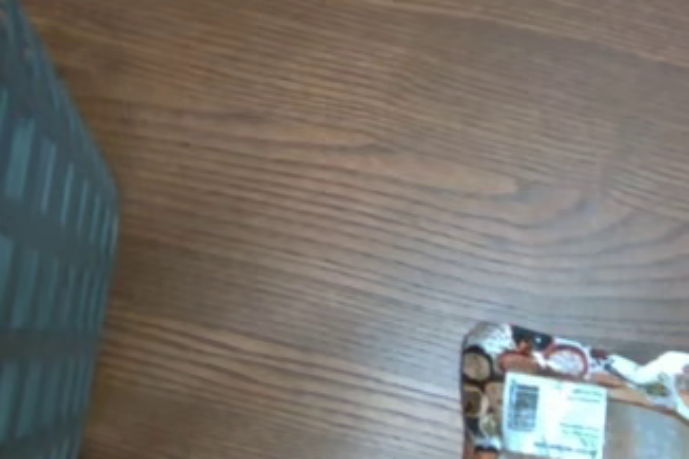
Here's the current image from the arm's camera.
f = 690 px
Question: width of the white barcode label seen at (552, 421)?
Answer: Roughly 1.9in.

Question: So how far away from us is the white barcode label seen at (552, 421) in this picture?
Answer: About 13.3in.

